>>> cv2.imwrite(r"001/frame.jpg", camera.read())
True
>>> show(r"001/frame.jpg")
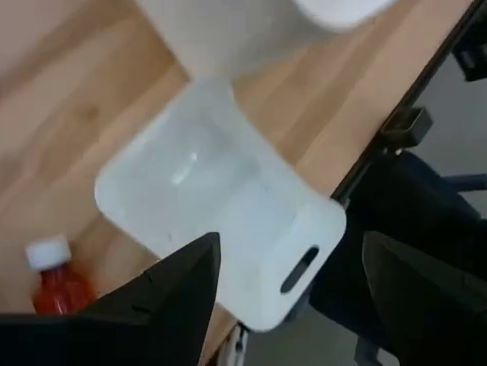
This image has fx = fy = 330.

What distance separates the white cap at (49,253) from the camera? The depth is 282 mm.
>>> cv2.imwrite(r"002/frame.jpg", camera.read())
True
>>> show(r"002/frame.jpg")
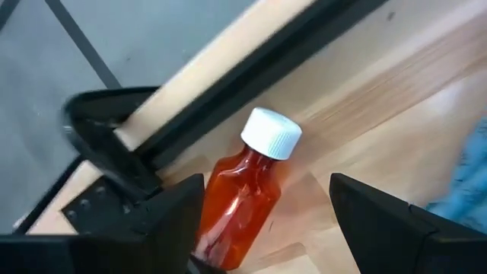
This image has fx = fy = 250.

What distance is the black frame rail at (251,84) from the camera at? It's roughly 133 mm from the lens.
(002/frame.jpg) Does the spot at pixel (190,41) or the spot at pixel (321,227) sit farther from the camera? The spot at pixel (190,41) is further away.
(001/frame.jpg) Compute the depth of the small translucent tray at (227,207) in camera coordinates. About 346 mm from the camera.
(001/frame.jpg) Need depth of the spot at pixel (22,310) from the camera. Depth: 288 mm.
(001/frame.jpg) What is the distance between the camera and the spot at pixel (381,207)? Close to 396 mm.
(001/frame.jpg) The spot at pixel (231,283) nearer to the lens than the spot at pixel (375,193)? yes
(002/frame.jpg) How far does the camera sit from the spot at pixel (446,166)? Its depth is about 135 mm.
